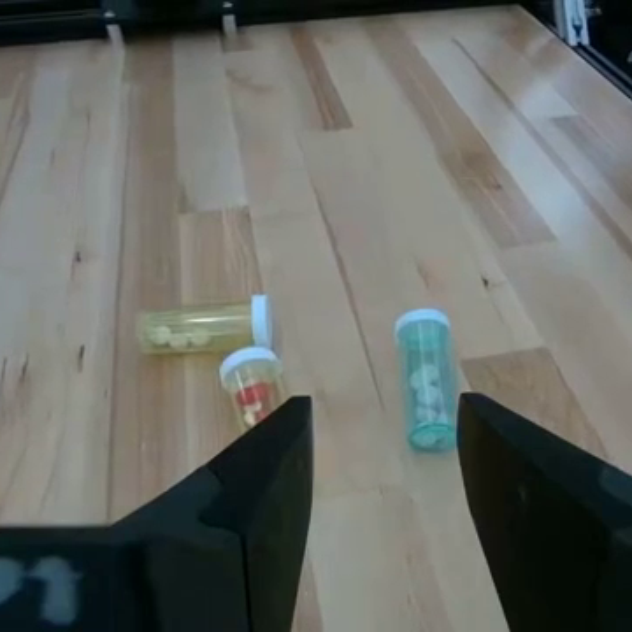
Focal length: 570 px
Q: Is the yellowish bottle at (208, 327) thinner than 1 cm across? (Y/N)
A: N
Q: is the pale teal bottle at (423, 330) left or right of the yellowish bottle at (208, 327) in this picture?
A: right
Q: With fingers that open to 1 cm, is the pale teal bottle at (423, 330) too wide for the gripper to close around it? (Y/N)
A: Y
Q: Which side of the image would the pale teal bottle at (423, 330) move toward on its way to the white cap at (251, 353), the left or the right?
A: left
